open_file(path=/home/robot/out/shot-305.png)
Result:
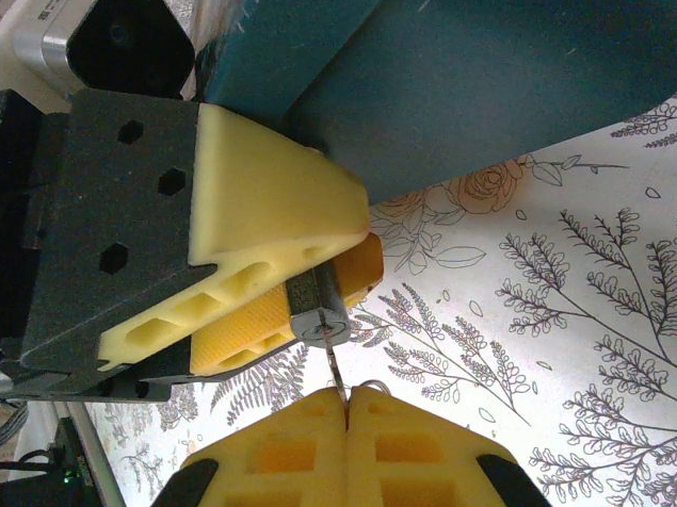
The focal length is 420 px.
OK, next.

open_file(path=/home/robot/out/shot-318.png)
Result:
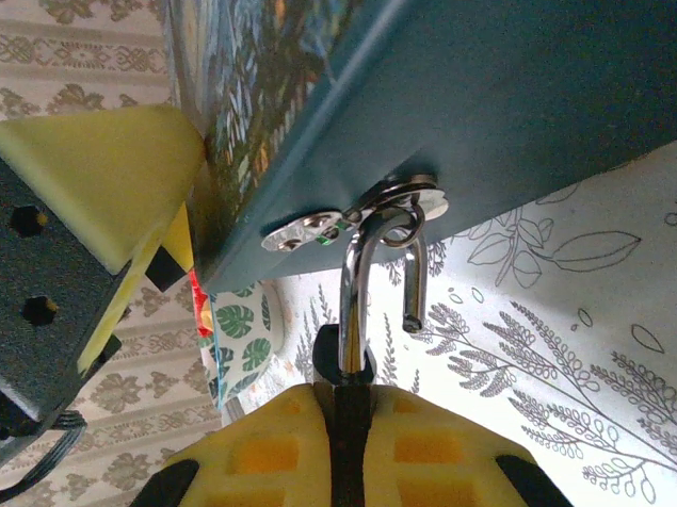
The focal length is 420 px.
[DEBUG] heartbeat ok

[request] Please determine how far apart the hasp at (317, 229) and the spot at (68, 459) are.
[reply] 0.756 meters
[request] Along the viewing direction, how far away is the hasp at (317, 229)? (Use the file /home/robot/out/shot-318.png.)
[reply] 0.080 meters
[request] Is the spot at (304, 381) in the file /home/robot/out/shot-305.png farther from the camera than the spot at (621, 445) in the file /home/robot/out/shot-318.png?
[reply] yes
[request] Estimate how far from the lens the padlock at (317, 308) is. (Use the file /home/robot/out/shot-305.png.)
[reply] 0.090 meters
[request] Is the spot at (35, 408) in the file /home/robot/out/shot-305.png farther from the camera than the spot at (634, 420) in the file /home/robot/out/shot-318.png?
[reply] yes
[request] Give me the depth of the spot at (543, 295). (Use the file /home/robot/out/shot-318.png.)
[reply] 0.105 meters
